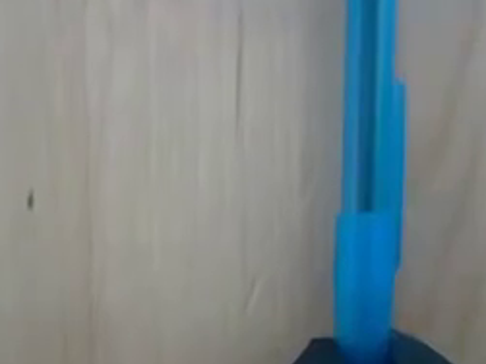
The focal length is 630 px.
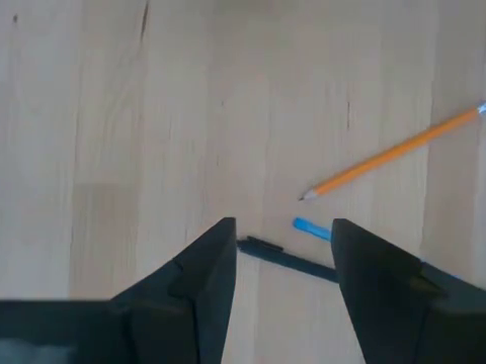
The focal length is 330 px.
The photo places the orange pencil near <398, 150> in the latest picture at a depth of 11 in.
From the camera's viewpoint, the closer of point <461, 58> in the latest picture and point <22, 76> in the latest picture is point <22, 76> in the latest picture.
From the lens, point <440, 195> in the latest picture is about 11 in away.
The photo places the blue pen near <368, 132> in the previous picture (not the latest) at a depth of 4 in.
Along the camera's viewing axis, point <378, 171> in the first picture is 4 in out.
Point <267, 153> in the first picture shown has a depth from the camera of 4 in.
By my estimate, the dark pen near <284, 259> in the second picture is 10 in from the camera.
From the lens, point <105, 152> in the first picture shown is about 4 in away.
